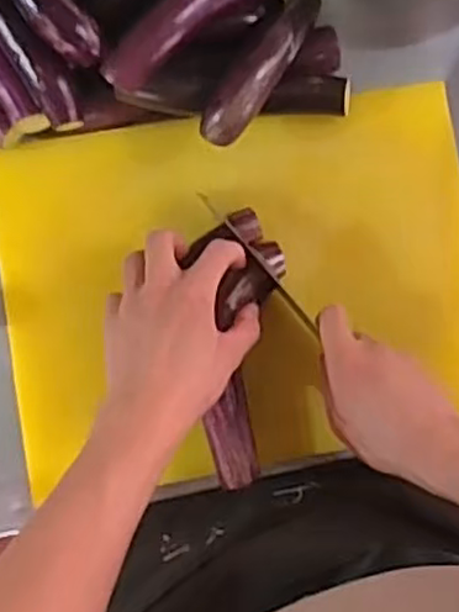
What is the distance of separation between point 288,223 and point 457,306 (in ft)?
0.536

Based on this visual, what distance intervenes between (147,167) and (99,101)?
66 millimetres

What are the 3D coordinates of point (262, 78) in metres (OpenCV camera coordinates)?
(0.025, -0.177, 0.599)

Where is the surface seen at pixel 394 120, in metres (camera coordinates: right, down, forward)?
(0.142, -0.160, 0.660)

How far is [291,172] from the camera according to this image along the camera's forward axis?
0.664 meters

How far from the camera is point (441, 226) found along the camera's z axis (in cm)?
67.1

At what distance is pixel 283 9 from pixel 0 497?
47.5cm

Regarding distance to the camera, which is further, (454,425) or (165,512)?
(165,512)

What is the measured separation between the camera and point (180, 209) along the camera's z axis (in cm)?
66.8

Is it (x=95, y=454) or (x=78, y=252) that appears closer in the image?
(x=95, y=454)

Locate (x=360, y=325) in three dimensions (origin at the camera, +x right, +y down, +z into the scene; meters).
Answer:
(0.115, 0.016, 0.685)

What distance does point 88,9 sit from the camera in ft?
1.960

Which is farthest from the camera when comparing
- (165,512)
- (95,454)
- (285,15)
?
(165,512)

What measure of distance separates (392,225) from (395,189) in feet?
0.102

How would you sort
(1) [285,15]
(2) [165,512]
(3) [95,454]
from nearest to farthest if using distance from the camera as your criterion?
(3) [95,454], (1) [285,15], (2) [165,512]

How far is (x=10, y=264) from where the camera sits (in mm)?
676

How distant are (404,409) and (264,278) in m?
0.161

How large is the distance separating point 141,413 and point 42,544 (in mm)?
103

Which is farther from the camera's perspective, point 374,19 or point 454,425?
point 374,19

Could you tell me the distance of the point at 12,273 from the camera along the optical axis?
678 mm

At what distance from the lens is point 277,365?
0.672 meters

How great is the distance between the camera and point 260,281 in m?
0.645

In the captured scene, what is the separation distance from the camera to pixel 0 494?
0.705 meters
